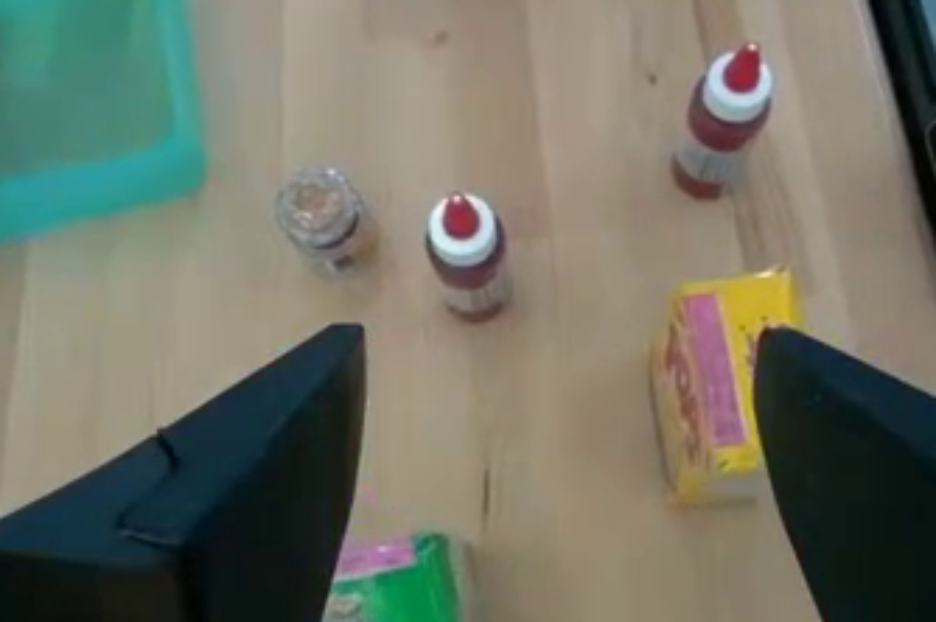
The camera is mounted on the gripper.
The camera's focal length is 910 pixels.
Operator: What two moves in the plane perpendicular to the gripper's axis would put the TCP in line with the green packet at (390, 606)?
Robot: 38 millimeters left / 167 millimeters down
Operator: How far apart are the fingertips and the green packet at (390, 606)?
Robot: 219 millimeters
